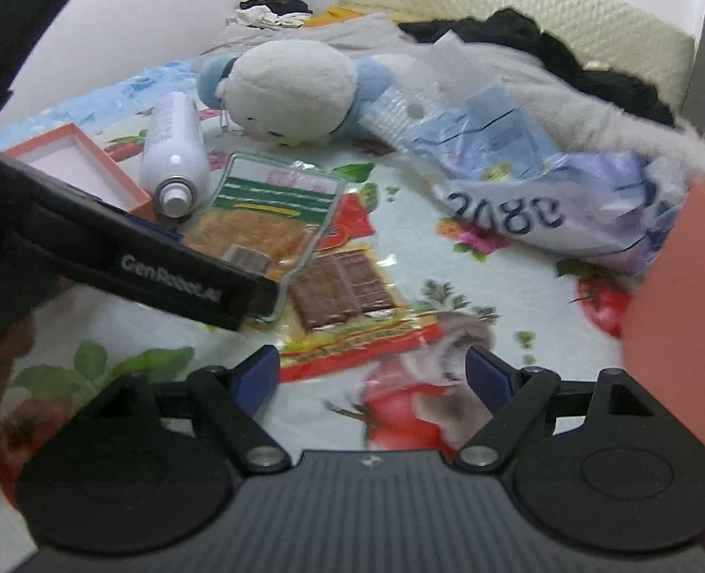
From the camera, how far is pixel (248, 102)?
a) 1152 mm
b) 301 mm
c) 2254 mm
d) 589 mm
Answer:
b)
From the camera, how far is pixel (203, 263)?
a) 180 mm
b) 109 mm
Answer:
b)
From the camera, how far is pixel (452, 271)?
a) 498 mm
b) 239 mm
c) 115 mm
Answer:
b)
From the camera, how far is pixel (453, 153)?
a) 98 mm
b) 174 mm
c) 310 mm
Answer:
c)
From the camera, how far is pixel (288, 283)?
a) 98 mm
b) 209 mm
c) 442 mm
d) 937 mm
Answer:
b)
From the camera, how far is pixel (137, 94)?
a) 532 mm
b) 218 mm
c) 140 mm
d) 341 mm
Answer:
a)
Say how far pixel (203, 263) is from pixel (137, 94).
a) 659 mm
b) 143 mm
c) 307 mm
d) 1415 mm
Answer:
a)
